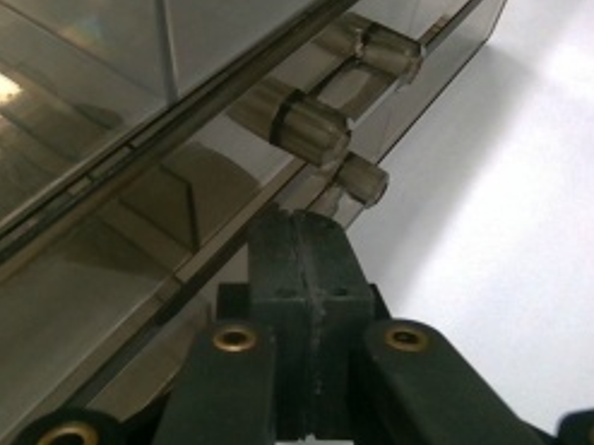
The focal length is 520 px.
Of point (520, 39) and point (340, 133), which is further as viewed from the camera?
point (520, 39)

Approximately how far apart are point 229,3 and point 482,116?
0.130 metres

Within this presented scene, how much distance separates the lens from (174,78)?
0.060 metres

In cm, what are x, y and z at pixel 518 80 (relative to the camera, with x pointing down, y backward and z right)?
(-4.8, -18.6, 7.5)

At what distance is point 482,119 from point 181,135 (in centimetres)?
13.2

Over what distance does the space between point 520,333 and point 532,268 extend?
0.020m

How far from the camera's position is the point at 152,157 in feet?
0.205

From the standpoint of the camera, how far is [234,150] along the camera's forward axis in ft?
0.261

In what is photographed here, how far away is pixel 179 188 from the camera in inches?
2.81

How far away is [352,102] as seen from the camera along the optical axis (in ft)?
0.305

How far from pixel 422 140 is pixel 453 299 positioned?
0.053 m

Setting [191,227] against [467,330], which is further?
[467,330]

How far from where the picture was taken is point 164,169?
0.216ft

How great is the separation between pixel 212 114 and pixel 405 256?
0.083 meters

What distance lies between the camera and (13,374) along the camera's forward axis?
0.193 ft

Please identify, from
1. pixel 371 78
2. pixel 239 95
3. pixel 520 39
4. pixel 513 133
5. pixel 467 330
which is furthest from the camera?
pixel 520 39

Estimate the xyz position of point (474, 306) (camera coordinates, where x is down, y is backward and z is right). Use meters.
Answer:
(0.021, -0.133, 0.043)

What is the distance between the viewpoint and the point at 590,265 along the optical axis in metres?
0.145

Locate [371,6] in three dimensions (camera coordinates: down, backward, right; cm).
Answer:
(-3.9, -9.5, 1.3)

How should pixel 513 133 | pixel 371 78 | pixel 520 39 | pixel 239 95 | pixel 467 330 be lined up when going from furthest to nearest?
pixel 520 39 > pixel 513 133 > pixel 467 330 > pixel 371 78 > pixel 239 95

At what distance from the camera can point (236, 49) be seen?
67 millimetres

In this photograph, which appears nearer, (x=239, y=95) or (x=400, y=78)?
(x=239, y=95)

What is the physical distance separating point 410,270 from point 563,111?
0.285 feet
